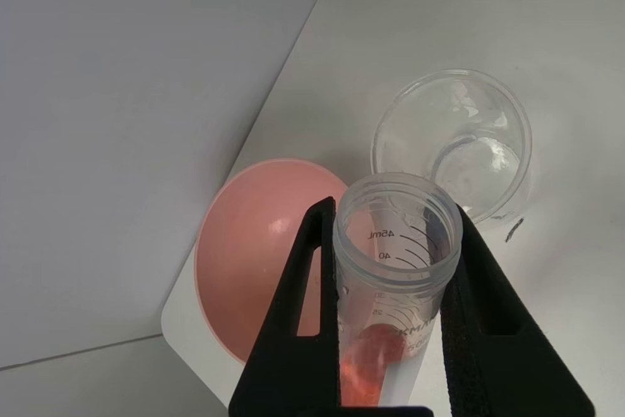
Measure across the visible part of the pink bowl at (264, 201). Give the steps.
Real span ≈ 13.9 cm
Edge pixels: (206, 320), (300, 160)
Span in pixels = sqrt((300 - 206)^2 + (320 - 160)^2) = 186 px
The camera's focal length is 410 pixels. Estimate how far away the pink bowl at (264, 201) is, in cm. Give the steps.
Distance = focal length * real span / span in pixels = 410 * 13.9 / 186 = 30.6 cm
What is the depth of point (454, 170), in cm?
30.5
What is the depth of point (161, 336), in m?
0.449
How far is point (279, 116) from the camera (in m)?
0.377
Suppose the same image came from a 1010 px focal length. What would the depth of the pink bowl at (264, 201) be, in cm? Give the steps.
Distance = focal length * real span / span in pixels = 1010 * 13.9 / 186 = 75.5 cm
